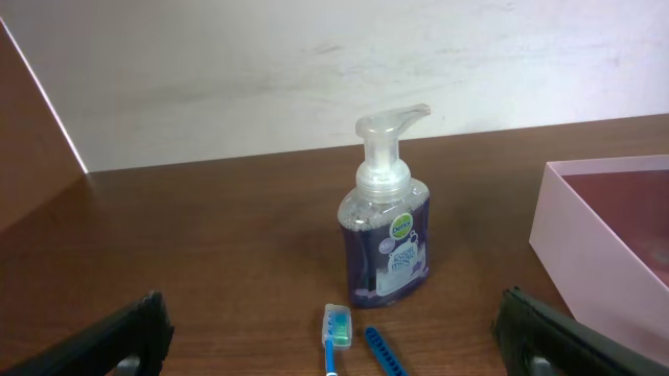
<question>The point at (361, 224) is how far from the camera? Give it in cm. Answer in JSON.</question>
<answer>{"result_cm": 25.4}</answer>
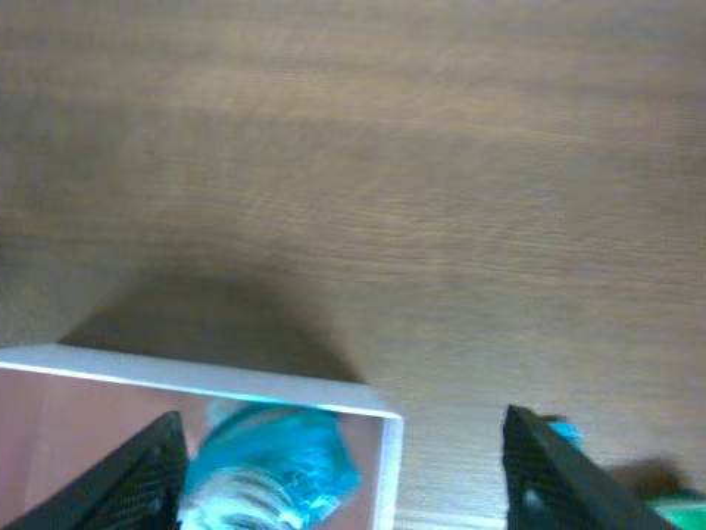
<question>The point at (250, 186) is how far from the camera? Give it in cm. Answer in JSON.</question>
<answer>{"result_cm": 30.0}</answer>
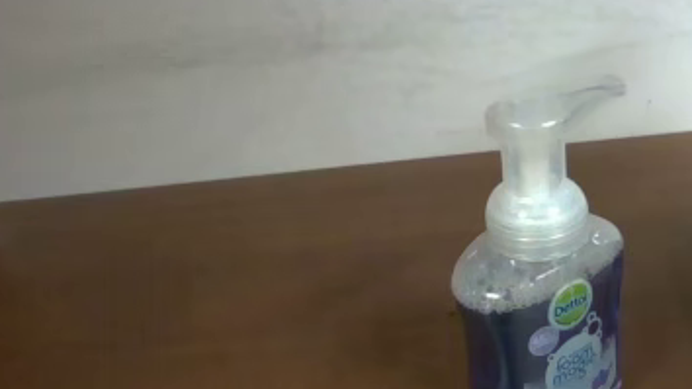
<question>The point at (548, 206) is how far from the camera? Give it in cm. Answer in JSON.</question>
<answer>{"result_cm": 24.1}</answer>
